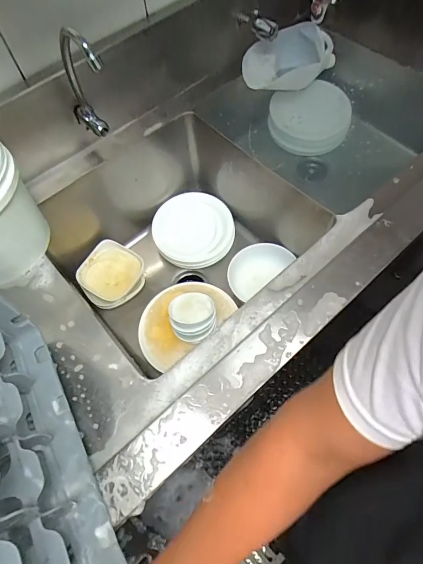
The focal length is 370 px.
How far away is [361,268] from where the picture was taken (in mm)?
658

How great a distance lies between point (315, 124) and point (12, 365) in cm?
101.9

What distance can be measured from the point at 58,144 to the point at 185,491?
1.19 m

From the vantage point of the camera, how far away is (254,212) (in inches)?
40.31

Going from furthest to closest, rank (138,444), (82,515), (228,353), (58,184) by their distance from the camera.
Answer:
(58,184), (228,353), (138,444), (82,515)

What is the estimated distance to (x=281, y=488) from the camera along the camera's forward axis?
1.129 feet

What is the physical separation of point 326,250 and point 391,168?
440 millimetres

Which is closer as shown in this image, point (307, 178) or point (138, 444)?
point (138, 444)

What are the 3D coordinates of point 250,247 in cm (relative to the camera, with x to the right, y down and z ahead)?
(10.7, -9.4, 100.1)

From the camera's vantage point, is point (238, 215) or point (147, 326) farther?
point (238, 215)

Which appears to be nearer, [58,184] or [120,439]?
[120,439]

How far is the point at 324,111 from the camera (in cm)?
109.0

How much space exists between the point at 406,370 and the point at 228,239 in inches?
32.96

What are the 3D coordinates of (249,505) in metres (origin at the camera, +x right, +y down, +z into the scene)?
(0.037, 0.215, 0.353)

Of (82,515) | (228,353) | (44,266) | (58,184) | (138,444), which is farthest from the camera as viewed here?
(58,184)

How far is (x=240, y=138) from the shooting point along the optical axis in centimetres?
103.0

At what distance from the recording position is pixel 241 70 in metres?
1.05

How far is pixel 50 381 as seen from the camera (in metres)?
0.58

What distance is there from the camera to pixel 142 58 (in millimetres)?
801

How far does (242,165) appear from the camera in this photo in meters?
0.89

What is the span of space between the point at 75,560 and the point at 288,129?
3.450 feet

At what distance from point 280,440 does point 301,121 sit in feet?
3.08

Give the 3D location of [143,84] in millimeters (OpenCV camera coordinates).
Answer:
(-162, -473, 874)
